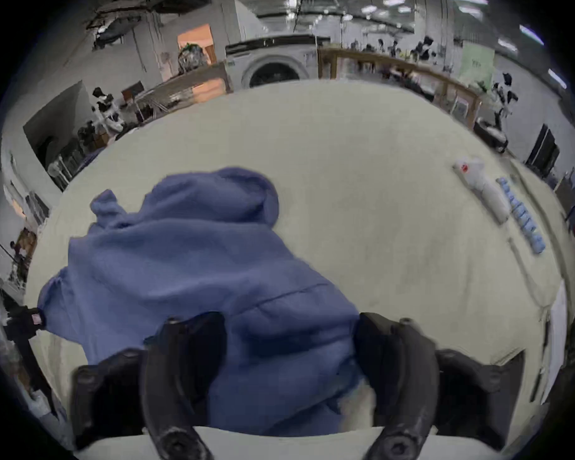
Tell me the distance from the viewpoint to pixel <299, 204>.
18.3cm.
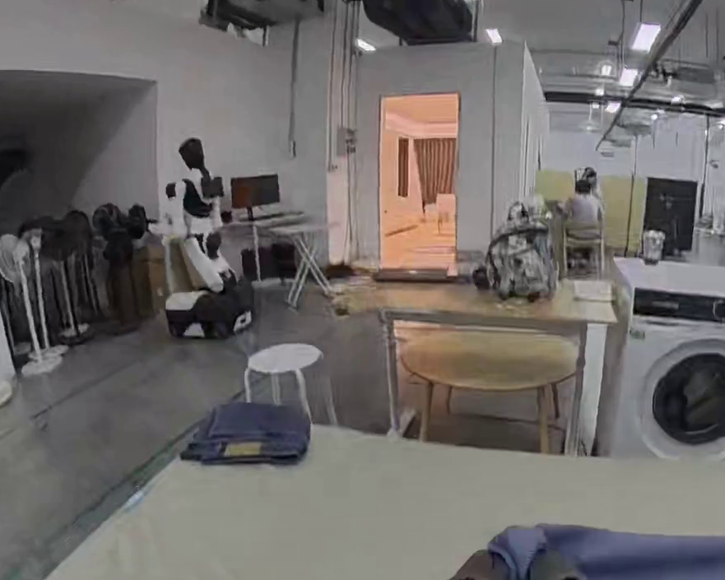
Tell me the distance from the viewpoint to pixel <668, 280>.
129.3cm.
